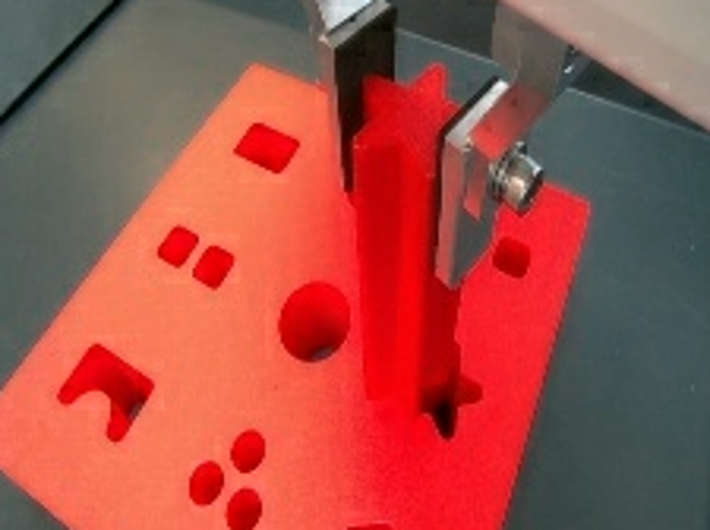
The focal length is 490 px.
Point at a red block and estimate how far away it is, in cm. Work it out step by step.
Pixel: (200, 414)
Edges: (70, 301), (508, 486)
Span in the image = sqrt((508 - 70)^2 + (486 - 301)^2) = 475 px
Actual span: about 22.5 cm
Distance = focal length * actual span / span in the image = 490 * 22.5 / 475 = 23.2 cm
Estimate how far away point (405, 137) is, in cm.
12.3
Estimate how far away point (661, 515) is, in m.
0.246
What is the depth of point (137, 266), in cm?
25.8
